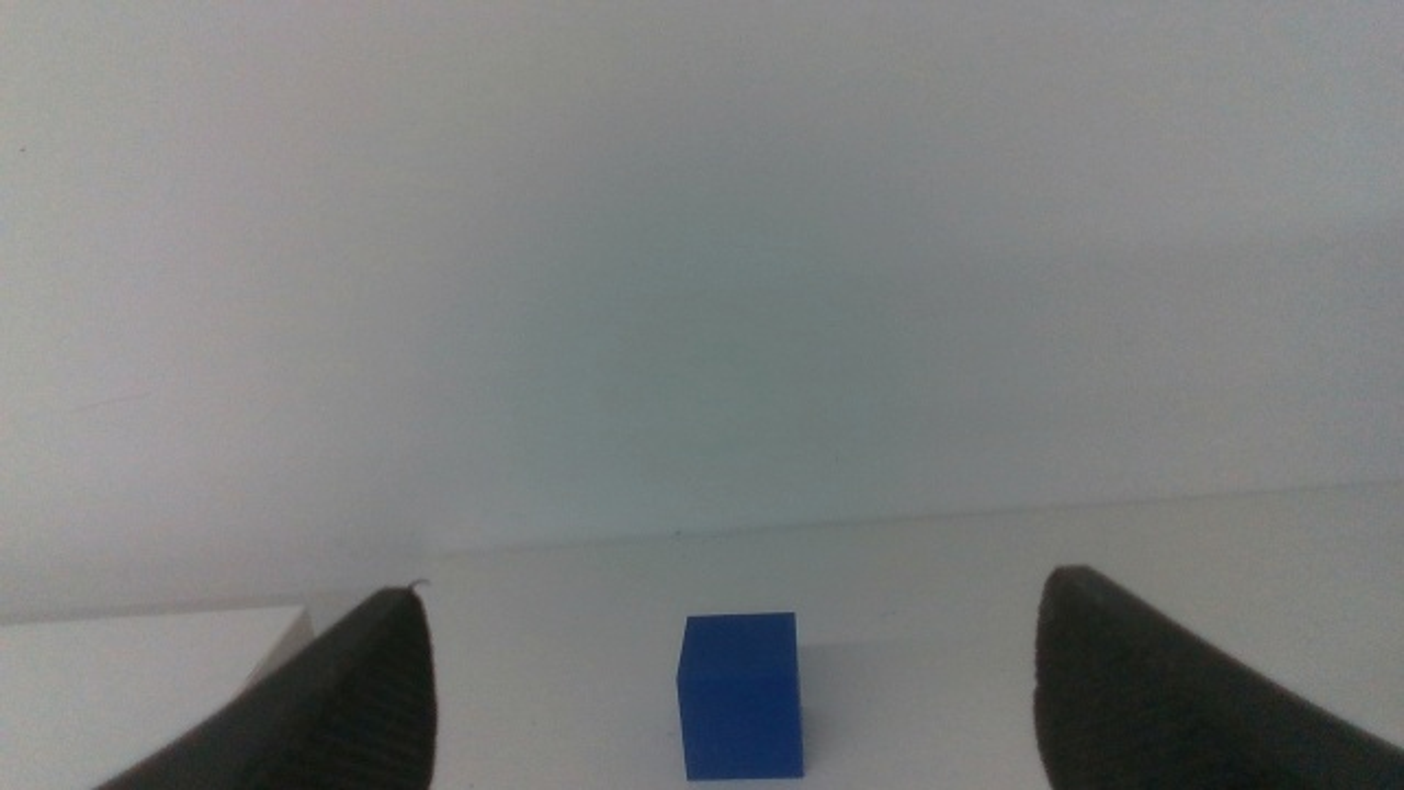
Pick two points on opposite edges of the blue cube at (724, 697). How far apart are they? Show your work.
Physical size ≈ 5.0 cm
Edge pixels: (679, 700), (800, 694)
Size in pixels = sqrt((800 - 679)^2 + (700 - 694)^2) = 121 px
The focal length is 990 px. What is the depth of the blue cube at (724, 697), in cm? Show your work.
Distance from the camera = focal length * physical size / size in pixels = 990 * 5.0 / 121 = 40.9 cm
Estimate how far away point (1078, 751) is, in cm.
10.7
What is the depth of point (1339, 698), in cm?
44.6
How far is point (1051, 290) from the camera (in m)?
0.61
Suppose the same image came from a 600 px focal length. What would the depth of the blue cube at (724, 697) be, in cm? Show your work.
Distance from the camera = focal length * physical size / size in pixels = 600 * 5.0 / 121 = 24.8 cm
